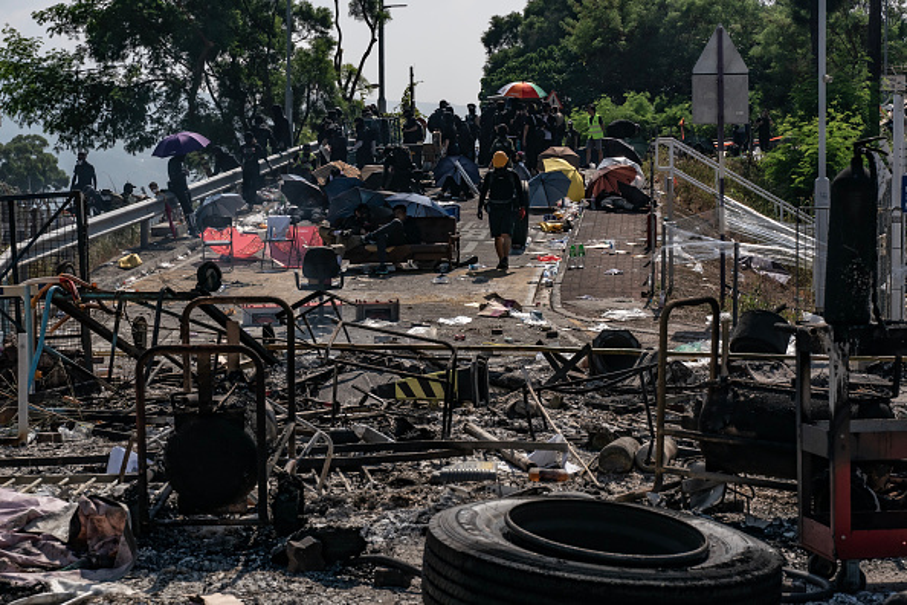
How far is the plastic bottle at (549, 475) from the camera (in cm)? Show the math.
Edge pixels: (528, 474), (570, 476)
Physical size ≈ 26.0 cm
Size in the image = sqrt((570 - 528)^2 + (476 - 474)^2) = 42 px
Focal length ≈ 1260 px
Depth = focal length * physical size / size in the image = 1260 * 26.0 / 42 = 780.0 cm
